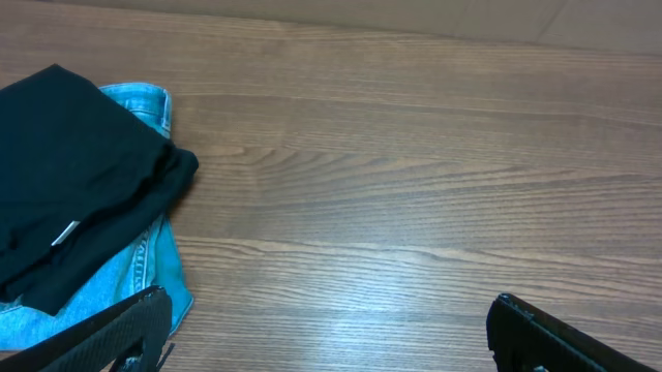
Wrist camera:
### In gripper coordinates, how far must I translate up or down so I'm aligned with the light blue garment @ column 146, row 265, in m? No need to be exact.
It's 0.14 m down in the gripper's frame.

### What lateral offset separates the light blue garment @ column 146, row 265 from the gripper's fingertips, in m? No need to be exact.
Maybe 0.18 m left.

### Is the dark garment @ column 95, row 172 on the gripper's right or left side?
Confirmed: left.

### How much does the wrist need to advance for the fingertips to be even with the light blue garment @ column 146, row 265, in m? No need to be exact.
Close to 0.18 m.

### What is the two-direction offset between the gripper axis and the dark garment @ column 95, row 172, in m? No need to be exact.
Shift 0.23 m left and 0.06 m down.

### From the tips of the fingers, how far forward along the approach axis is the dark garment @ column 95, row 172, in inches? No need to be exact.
Around 9 in to go.

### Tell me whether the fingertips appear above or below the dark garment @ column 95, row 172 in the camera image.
The fingertips appear below the dark garment @ column 95, row 172 in the camera image.

